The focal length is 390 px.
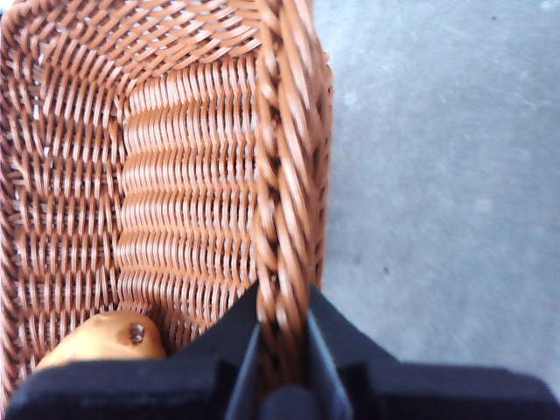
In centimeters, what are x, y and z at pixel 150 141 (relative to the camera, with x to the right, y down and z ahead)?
(-7.6, -3.8, 22.2)

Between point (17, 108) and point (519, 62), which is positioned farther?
point (519, 62)

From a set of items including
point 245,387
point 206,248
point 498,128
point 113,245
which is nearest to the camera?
point 245,387

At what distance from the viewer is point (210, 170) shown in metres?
0.20

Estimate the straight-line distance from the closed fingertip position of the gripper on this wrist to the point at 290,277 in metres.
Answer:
0.03

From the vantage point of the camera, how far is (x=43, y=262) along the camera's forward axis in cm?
20.7

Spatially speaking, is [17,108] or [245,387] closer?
[245,387]

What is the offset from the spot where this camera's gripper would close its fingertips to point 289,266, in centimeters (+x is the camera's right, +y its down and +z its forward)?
(0.0, -1.6, -2.9)

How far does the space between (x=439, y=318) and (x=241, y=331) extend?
223 millimetres

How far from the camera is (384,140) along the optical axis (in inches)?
13.68

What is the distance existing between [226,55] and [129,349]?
14.4 cm

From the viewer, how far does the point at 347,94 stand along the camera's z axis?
386 mm

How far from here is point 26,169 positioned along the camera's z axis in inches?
8.12

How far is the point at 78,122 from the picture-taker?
0.732 feet

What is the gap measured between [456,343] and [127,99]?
26.1cm

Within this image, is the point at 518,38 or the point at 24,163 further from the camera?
the point at 518,38

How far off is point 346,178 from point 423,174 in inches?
2.59

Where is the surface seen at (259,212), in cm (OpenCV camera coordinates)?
(-0.7, 0.1, 9.9)

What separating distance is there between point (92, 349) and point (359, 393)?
13.6 cm

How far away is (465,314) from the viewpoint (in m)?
0.27

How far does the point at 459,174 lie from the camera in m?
0.30

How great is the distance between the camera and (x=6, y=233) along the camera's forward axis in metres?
0.20

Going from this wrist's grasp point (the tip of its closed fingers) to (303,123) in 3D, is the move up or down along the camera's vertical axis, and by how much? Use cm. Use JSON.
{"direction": "up", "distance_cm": 5.0}

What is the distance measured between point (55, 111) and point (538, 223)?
0.31 meters

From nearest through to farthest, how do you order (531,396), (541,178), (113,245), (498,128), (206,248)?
(531,396) < (206,248) < (113,245) < (541,178) < (498,128)

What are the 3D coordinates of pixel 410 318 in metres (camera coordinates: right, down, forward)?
(0.089, 0.079, 0.284)

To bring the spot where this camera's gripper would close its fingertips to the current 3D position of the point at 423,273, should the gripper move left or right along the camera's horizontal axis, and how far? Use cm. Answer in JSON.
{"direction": "right", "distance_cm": 9.9}
